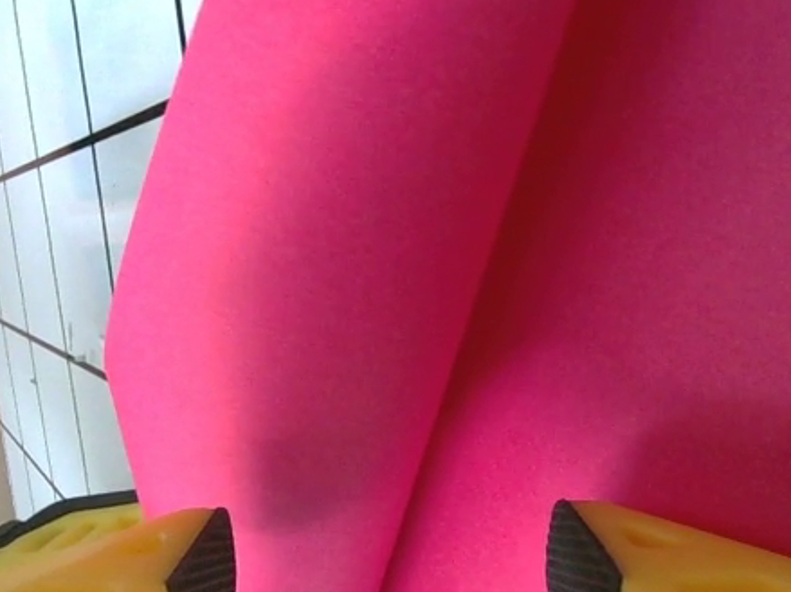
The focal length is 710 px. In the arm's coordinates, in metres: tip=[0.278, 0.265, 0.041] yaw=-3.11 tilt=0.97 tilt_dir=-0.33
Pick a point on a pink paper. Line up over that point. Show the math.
Pink paper: at (707, 344)
Going straight down, the gripper lands at: (531, 485)
Error right in the picture ≈ 0.026 m
Error up in the picture ≈ 0.027 m
Picture right, in the arm's axes = (cos(yaw), sin(yaw)) = (cos(-3.11), sin(-3.11)) = (-1.000, -0.032)
Picture up, in the arm's axes = (-sin(yaw), cos(yaw)) = (0.032, -1.000)
Move = error right · picture right + error up · picture up = 0.026 · (-1.000, -0.032) + 0.027 · (0.032, -1.000) = (-0.025, -0.028) m
Target = tip + move = (0.278, 0.265) + (-0.025, -0.028) = (0.253, 0.237) m
Distance to move = √((-0.025)² + (-0.028)²) = 0.038 m
Lined up to begin with (within 0.02 m)? 0.038 ≥ 0.02, so no
